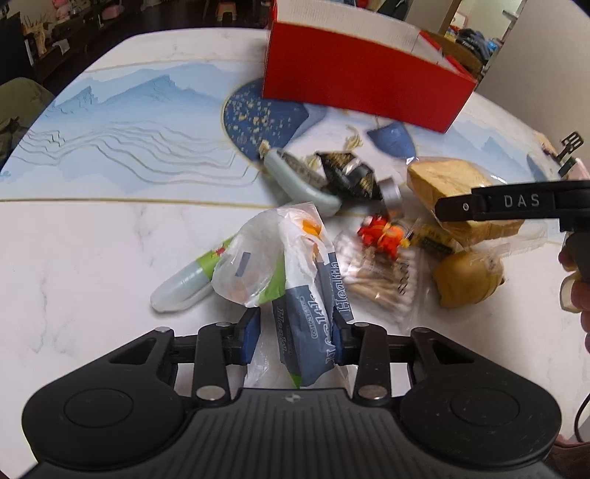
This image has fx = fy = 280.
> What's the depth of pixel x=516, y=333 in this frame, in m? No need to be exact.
It's about 0.21 metres away.
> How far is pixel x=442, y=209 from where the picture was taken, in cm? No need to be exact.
It's roughly 18 centimetres from the lens.
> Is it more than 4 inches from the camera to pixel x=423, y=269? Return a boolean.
True
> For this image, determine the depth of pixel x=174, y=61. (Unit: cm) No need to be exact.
It's roughly 34 centimetres from the lens.
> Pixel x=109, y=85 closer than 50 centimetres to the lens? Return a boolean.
True
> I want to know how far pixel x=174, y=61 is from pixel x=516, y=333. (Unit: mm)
About 597 millimetres.
